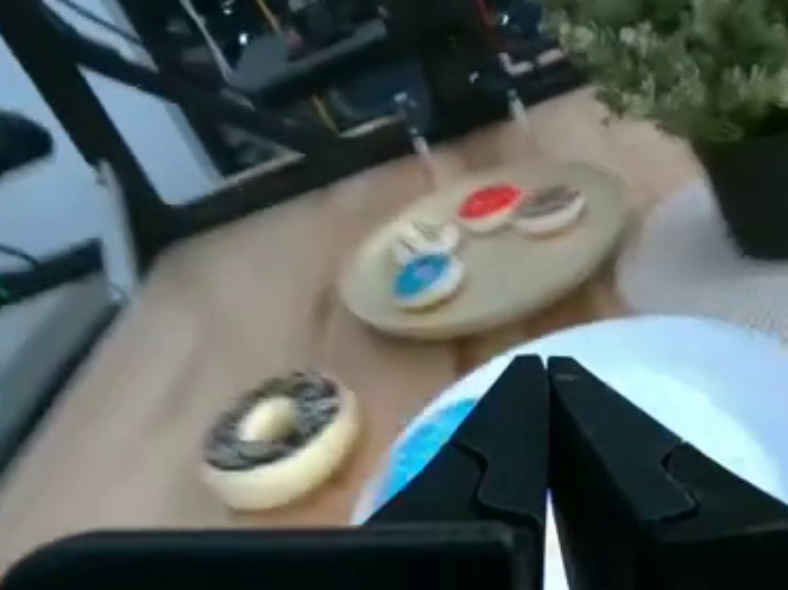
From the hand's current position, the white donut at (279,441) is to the left.
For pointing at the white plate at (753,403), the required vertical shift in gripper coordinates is down.
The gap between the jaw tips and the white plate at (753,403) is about 19.4 cm.
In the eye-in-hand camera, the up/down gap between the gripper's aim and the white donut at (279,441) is 14.3 cm down.
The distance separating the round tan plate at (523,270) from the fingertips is 32.8 cm.
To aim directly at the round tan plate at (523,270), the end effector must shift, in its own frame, down.
